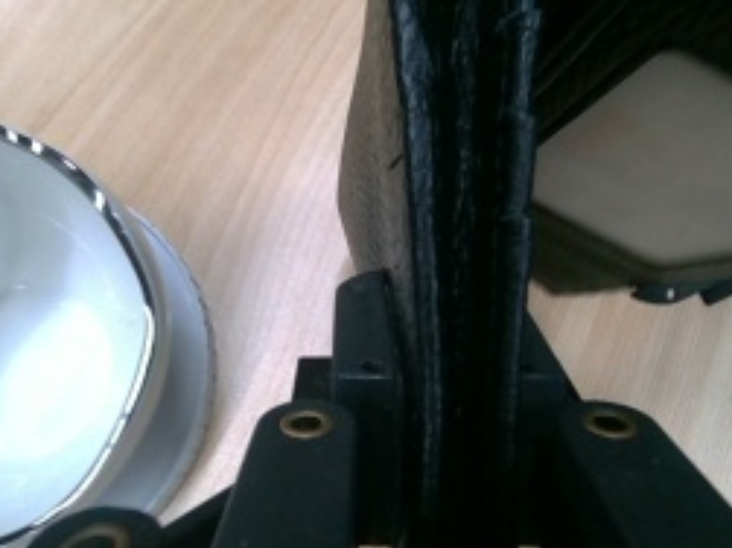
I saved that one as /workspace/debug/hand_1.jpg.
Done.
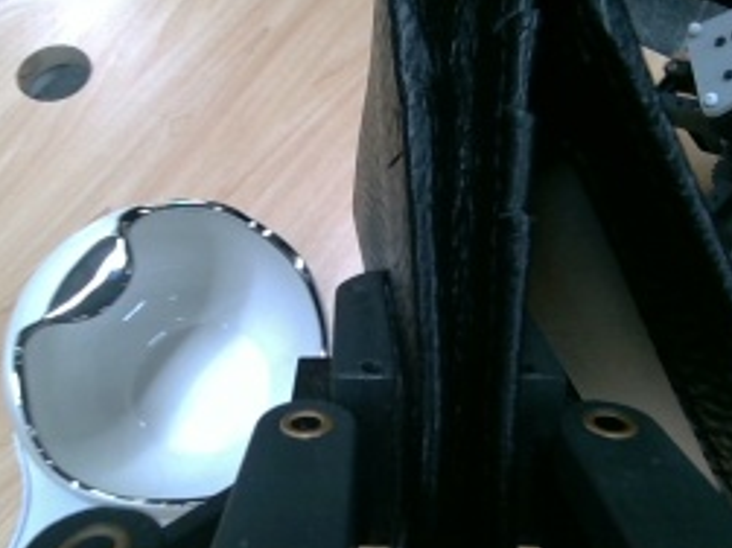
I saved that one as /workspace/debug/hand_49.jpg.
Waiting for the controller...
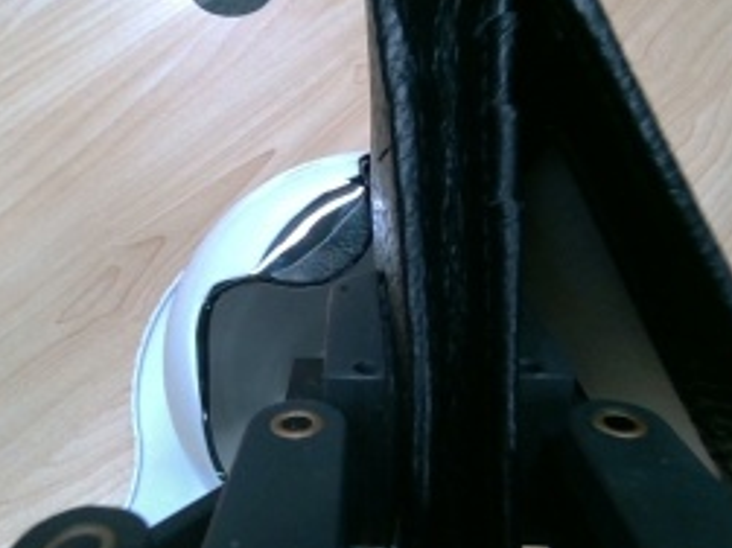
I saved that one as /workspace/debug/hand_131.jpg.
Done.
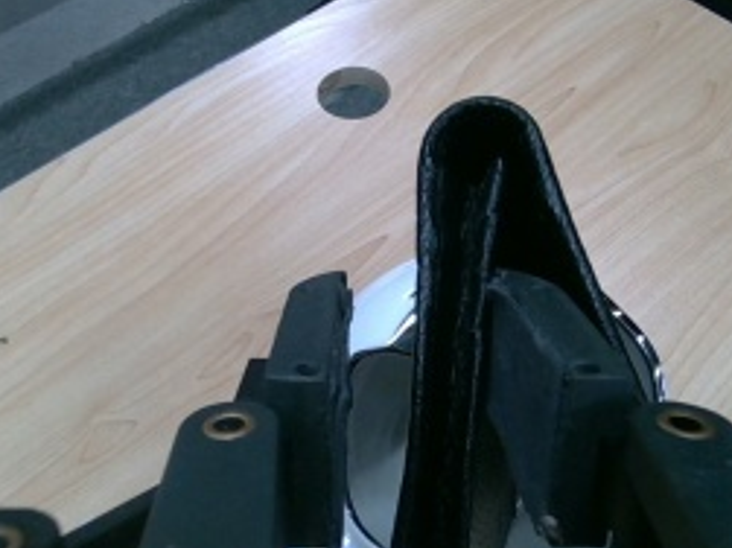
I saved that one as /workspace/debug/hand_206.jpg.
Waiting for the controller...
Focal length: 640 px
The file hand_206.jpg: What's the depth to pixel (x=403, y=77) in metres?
Close to 0.441 m.
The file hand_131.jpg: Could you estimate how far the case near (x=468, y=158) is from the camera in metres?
0.075 m.
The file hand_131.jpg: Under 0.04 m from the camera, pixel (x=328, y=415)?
no
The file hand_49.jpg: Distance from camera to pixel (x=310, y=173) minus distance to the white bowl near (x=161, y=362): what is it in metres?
About 0.079 m.
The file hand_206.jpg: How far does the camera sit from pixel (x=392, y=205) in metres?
It's roughly 0.384 m from the lens.
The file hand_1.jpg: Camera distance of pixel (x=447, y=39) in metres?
I'd estimate 0.075 m.
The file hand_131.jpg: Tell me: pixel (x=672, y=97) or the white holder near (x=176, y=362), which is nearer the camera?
The nearer one is the white holder near (x=176, y=362).
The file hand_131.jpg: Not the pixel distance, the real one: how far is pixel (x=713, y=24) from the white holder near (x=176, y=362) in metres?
I'd say 0.385 m.
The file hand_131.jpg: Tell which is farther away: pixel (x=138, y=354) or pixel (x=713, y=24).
I think pixel (x=713, y=24).
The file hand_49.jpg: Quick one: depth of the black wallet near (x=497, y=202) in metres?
About 0.074 m.
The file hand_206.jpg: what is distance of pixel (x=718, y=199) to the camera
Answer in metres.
Around 0.382 m.
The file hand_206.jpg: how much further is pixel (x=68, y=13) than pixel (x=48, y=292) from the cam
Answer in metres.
The gap is 1.128 m.
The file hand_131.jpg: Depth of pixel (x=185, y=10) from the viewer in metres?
0.364 m or so.
